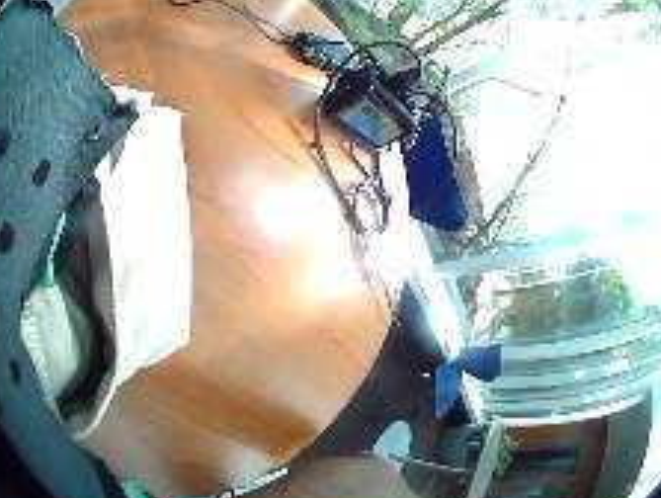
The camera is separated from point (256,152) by 23.9 cm.
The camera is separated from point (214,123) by 20.5 cm.
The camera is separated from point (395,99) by 28.2 cm.
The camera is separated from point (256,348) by 21.1 cm.
